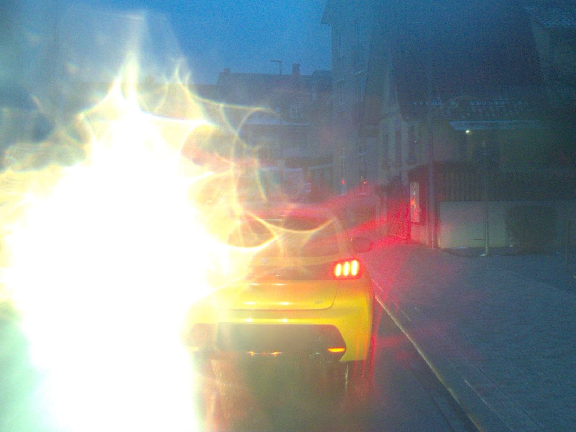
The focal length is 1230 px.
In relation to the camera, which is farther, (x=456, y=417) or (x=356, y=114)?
(x=356, y=114)

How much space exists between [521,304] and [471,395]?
6858 mm

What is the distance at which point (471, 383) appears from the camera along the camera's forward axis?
962 cm

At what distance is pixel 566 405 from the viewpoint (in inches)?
332

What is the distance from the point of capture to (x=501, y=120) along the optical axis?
4159 cm

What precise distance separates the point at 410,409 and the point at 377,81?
132 ft

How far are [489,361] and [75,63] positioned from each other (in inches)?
1111

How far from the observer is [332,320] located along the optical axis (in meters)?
8.81

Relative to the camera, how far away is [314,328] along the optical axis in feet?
28.8

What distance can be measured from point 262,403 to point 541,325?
5.22m

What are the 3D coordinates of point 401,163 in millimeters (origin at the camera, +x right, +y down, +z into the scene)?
(4319, -1969, 47093)

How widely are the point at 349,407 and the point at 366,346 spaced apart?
0.46 meters

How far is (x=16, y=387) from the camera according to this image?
950 cm

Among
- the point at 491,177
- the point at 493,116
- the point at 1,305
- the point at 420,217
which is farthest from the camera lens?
the point at 493,116

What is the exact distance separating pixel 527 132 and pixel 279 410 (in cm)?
3499

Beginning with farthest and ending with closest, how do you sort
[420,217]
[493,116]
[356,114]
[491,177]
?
[356,114] → [493,116] → [420,217] → [491,177]

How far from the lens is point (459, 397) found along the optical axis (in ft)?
29.8

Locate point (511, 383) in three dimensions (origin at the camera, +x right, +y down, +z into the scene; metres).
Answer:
(1.72, 1.27, 9.46)

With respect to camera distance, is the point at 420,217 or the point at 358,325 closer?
the point at 358,325

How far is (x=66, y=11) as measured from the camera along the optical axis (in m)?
37.5

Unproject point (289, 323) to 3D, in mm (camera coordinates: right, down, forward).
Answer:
(13, 763, 8797)

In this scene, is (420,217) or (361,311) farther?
(420,217)

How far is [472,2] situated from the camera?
45.4 metres
